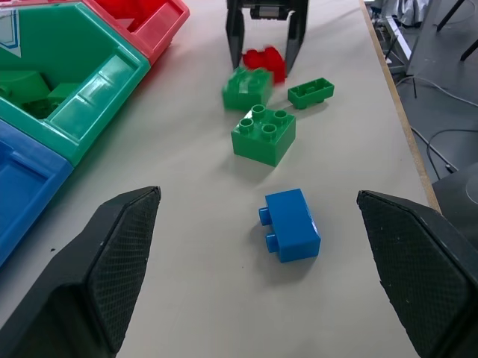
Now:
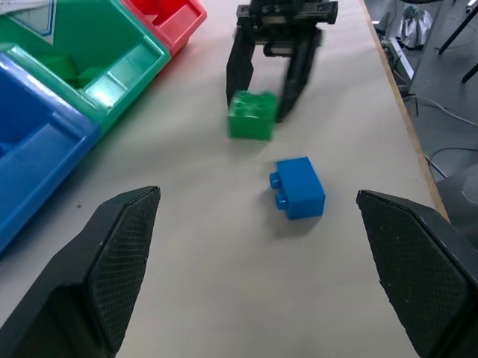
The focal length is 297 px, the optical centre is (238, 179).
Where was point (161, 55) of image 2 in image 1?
[139, 66]
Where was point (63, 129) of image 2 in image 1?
[27, 169]
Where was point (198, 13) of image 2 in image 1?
[180, 12]
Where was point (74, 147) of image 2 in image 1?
[41, 188]
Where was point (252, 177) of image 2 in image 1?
[241, 209]
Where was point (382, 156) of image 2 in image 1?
[382, 179]
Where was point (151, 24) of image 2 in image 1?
[126, 31]
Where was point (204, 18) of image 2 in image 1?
[186, 16]
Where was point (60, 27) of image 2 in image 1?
[26, 40]
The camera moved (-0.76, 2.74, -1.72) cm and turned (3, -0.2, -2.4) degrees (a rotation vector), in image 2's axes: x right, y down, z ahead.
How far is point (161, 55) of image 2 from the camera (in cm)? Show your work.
Same point in image 1: (139, 66)
Lens distortion: small
Without the rotation = (139, 66) rotated by (-3, 0.2, 2.4) degrees = (146, 80)
Parallax in y = 80 - 55 = 25 px
Pixels from centre = 80 - 179 = -99 px
Depth = (focal length * move down - pixels from centre * move ahead) / parallax = (297 * 2.74 - (-99) * (-1.72)) / 25 = (813.78 - 170.28) / 25 = 643.5 / 25 = 25.7 cm
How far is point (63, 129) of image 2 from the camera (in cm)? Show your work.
Same point in image 1: (27, 169)
Lens distortion: small
Without the rotation = (27, 169) rotated by (-3, 0.2, 2.4) degrees = (29, 176)
Parallax in y = 176 - 129 = 47 px
Pixels from centre = 176 - 179 = -3 px
Depth = (focal length * move down - pixels from centre * move ahead) / parallax = (297 * 2.74 - (-3) * (-1.72)) / 47 = (813.78 - 5.16) / 47 = 808.62 / 47 = 17.2 cm
